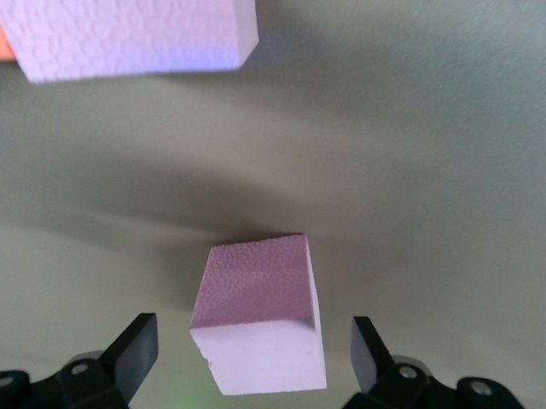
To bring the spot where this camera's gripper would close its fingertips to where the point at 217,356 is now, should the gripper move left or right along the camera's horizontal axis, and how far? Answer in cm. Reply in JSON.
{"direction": "left", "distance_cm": 1.9}

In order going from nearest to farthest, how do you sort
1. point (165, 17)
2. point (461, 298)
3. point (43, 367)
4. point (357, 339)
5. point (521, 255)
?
point (165, 17)
point (357, 339)
point (521, 255)
point (461, 298)
point (43, 367)

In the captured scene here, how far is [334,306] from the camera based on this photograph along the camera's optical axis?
23.1cm

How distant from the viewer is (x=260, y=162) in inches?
6.74

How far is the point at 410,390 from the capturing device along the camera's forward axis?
9.6 cm

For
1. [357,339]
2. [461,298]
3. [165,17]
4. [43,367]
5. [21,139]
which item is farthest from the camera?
[43,367]

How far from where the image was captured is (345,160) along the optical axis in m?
0.170

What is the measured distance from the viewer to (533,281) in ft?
0.710

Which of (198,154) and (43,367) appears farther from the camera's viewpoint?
(43,367)

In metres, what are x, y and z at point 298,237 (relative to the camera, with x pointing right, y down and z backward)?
(0.013, 0.017, -0.194)

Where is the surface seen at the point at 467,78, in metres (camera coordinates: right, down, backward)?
(0.086, -0.058, -0.148)

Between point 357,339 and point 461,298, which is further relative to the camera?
point 461,298

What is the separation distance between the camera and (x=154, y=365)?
0.904ft

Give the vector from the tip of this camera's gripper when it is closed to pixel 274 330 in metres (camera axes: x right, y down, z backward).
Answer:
(0.010, -0.006, 0.013)

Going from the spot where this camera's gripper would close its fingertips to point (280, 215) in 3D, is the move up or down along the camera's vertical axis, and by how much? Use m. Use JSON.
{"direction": "up", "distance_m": 0.058}

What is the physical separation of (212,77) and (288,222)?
8.8cm

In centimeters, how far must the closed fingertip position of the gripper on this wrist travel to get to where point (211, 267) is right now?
4.4

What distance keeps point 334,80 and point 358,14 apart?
0.027 metres

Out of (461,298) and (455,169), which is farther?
(461,298)

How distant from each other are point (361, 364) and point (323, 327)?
4.49 inches

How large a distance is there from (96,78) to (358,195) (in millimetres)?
141

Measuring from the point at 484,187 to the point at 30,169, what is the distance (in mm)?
244

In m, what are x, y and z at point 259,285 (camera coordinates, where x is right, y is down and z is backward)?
(-0.008, 0.039, -0.168)

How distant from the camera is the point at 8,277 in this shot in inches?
8.65

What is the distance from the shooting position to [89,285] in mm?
224

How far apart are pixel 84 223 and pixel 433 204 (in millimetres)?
202

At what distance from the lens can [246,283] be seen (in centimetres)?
17.1
